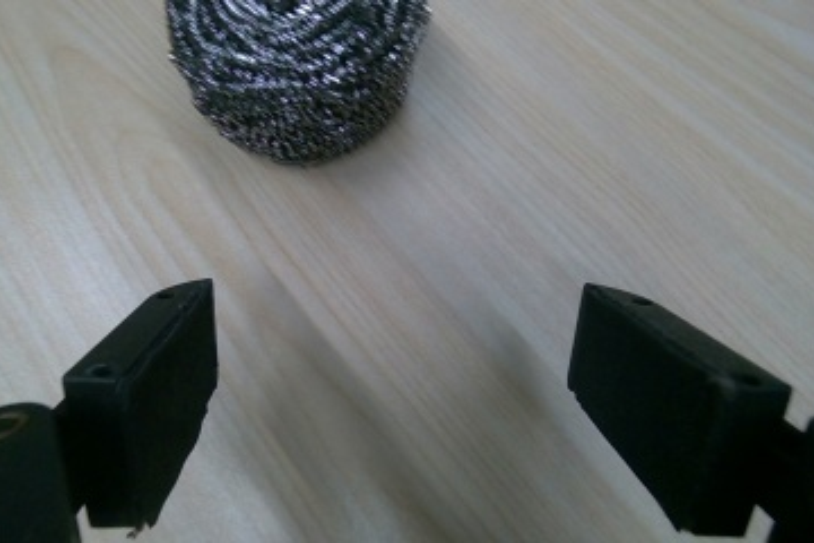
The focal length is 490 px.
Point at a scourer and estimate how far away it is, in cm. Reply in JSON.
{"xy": [297, 69], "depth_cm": 10.0}
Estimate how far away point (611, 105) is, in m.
0.13
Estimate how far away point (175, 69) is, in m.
0.14
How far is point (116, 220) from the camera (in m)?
0.13
